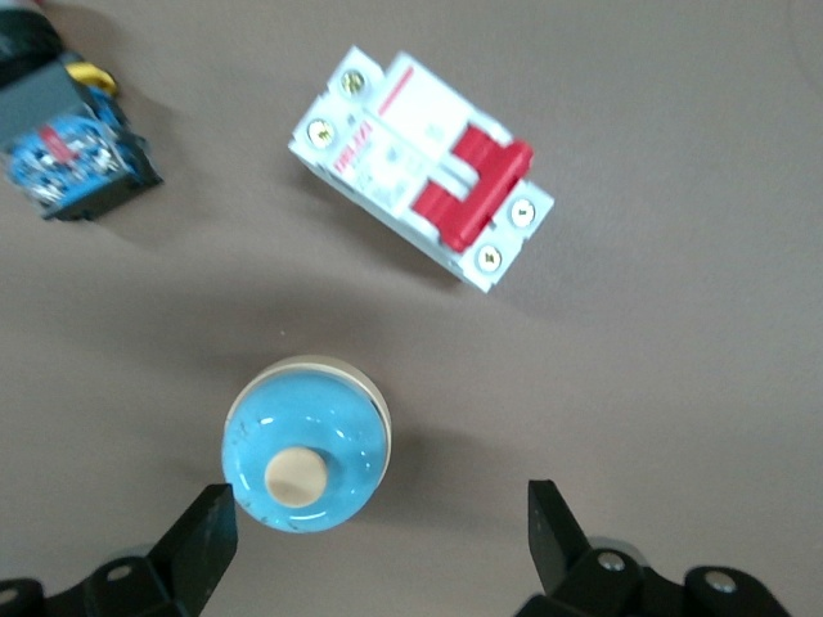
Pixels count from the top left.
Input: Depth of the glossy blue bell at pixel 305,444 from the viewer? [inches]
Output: 6 inches
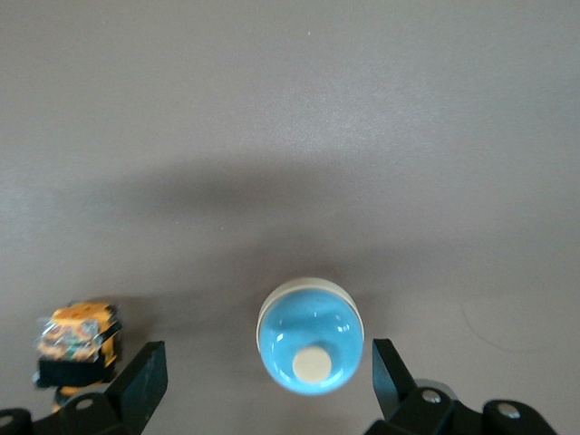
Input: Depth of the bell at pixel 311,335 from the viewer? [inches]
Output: 7 inches
